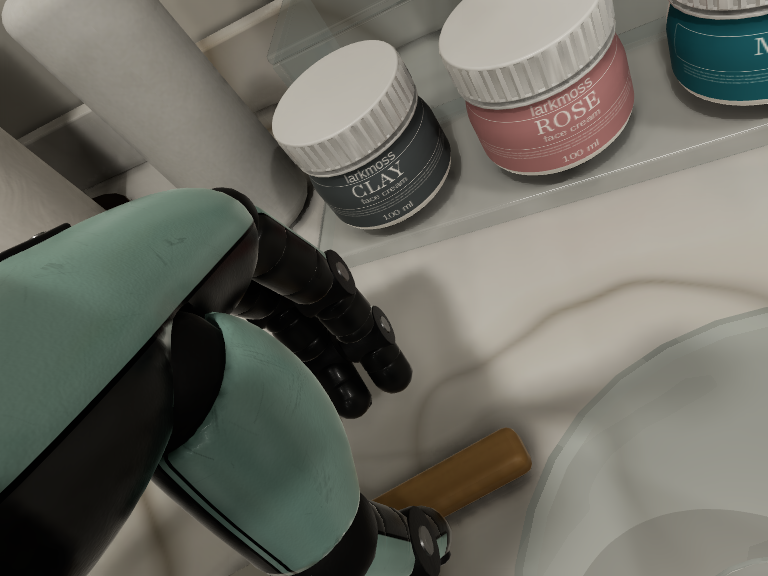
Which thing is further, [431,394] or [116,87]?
[116,87]

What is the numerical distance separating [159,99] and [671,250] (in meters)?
0.231

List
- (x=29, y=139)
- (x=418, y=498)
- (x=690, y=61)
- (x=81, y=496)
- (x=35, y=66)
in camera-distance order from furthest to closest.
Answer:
1. (x=29, y=139)
2. (x=35, y=66)
3. (x=690, y=61)
4. (x=418, y=498)
5. (x=81, y=496)

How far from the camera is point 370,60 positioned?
26.1 centimetres

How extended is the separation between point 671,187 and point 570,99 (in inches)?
2.23

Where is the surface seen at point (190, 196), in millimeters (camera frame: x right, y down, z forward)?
(-39, -18, 117)

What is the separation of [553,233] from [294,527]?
0.629ft

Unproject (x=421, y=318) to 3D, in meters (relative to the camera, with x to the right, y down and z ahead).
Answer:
(0.017, 0.014, 0.264)

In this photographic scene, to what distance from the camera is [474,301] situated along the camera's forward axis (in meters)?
0.255

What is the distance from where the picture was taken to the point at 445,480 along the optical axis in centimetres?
20.3

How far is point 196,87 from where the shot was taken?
282 mm

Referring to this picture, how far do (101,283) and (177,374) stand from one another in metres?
0.016

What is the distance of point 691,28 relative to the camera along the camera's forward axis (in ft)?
0.711

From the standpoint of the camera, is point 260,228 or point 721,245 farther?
point 721,245

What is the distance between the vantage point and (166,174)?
309 millimetres

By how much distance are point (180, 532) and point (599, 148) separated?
0.811 feet

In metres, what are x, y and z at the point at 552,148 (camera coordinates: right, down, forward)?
(0.069, -0.057, 0.241)

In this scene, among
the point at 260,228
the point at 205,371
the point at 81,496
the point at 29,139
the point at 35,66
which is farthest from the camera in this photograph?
the point at 29,139

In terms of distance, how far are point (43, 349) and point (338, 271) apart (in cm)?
11.3

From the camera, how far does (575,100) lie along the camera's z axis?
22.7cm

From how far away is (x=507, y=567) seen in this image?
0.190m

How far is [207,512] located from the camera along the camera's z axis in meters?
0.092

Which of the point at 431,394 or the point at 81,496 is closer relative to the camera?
the point at 81,496
